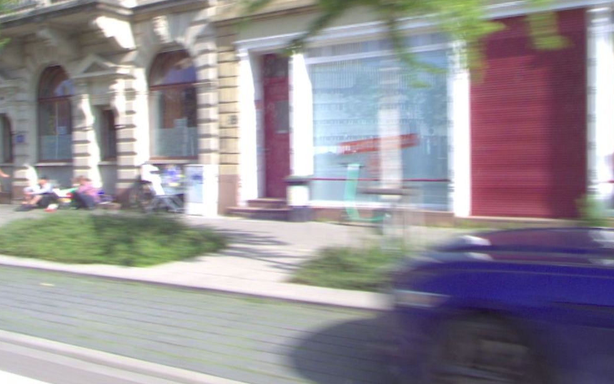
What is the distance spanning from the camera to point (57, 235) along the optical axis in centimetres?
918

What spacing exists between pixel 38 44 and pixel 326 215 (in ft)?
33.9

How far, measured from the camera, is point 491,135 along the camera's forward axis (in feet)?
36.3

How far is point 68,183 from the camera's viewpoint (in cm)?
1717

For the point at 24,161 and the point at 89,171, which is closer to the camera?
the point at 89,171

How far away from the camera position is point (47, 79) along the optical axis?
1801 centimetres

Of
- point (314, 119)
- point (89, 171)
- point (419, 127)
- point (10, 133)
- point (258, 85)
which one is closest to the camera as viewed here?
point (419, 127)

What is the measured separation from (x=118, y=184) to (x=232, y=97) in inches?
173

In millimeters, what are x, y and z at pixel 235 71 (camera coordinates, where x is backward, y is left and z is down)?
(-13688, 1618, -2602)

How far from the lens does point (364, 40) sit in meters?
12.3

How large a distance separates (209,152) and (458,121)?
5844 millimetres

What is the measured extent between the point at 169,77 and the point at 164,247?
8161 mm

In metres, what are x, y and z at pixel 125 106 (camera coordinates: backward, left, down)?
(-15.44, 4.62, -2.09)

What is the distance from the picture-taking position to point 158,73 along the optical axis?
51.6 feet

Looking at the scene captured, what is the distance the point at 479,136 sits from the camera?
440 inches

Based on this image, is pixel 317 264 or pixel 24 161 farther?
pixel 24 161

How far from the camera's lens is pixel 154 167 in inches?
590

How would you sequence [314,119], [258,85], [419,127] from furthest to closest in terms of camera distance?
[258,85] > [314,119] > [419,127]

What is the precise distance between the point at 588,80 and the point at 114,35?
10.5 m

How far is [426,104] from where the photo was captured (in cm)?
1178

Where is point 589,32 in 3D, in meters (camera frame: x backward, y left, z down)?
(-10.16, -4.63, -2.53)

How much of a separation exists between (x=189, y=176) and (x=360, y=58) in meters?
4.69

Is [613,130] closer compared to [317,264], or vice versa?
[317,264]
